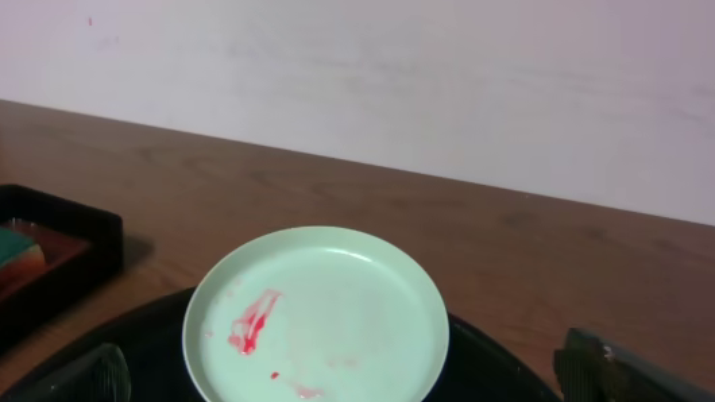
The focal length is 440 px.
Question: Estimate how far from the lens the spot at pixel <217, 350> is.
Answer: The depth is 293 mm.

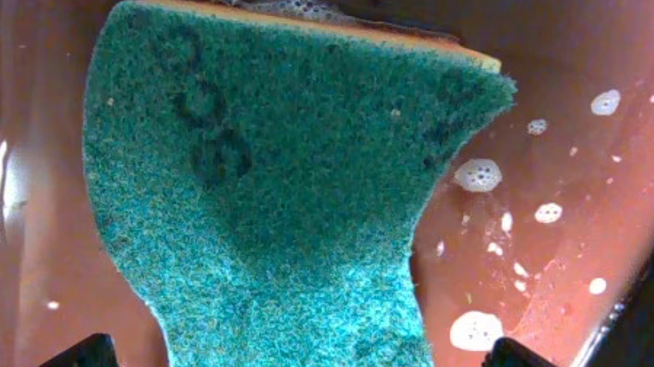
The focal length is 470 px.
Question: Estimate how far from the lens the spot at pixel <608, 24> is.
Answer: The depth is 108 mm.

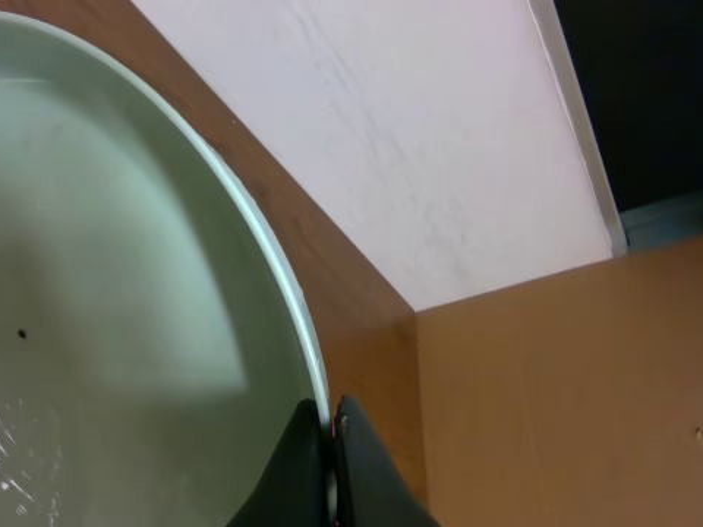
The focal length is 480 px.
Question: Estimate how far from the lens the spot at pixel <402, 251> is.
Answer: The depth is 841 mm.

